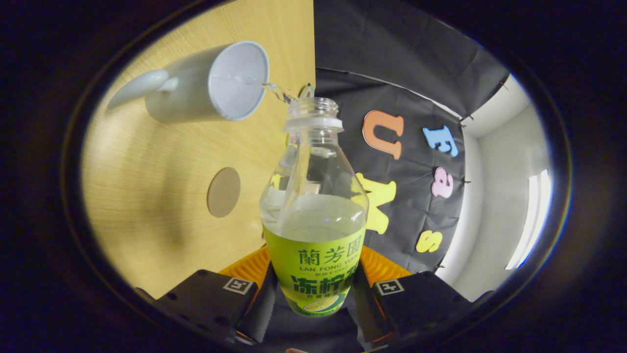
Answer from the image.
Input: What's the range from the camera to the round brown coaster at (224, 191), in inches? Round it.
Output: 12 inches, roughly.
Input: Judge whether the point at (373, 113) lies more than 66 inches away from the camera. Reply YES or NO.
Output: NO
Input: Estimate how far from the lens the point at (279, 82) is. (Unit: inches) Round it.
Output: The point at (279, 82) sits about 15 inches away.
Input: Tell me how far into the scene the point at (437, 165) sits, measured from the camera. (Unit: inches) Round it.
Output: Close to 35 inches.
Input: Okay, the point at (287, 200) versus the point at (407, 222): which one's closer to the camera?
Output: The point at (287, 200) is closer to the camera.
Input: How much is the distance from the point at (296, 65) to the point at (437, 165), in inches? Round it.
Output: I'd say 43 inches.
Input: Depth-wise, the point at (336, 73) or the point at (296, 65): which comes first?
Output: The point at (296, 65) is closest.
